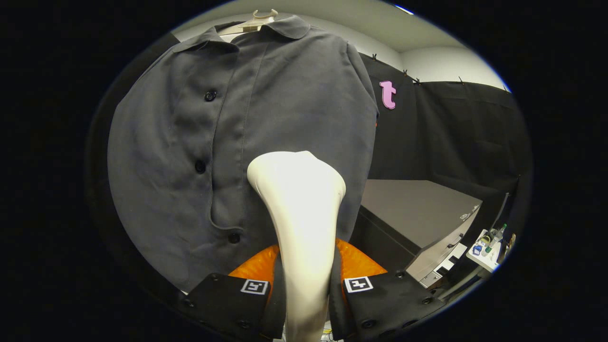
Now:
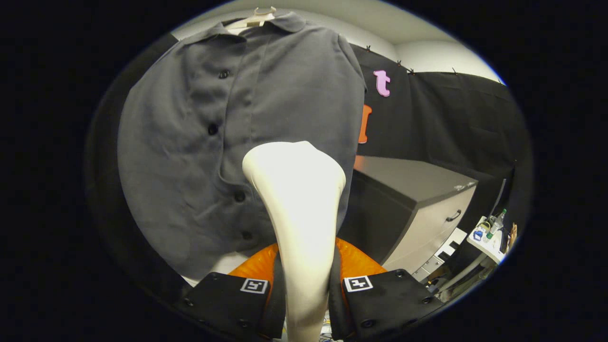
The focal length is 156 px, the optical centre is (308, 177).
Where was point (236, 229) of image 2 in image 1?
[232, 263]
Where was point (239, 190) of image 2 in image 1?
[233, 234]
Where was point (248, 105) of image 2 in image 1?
[239, 137]
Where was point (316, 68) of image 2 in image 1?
[321, 87]
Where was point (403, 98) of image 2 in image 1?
[408, 110]
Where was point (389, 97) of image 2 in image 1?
[394, 109]
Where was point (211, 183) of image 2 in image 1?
[203, 223]
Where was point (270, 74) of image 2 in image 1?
[266, 95]
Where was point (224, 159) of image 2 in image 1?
[214, 201]
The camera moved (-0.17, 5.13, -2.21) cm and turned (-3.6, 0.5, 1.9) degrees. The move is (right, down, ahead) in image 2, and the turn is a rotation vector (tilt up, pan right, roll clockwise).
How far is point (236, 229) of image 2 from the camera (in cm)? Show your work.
In image 1: (232, 263)
Lens distortion: too large to triangulate
Estimated depth ≈ 20.2 cm
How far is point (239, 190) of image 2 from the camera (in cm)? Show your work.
In image 1: (233, 234)
Lens distortion: too large to triangulate
Estimated depth ≈ 18.7 cm
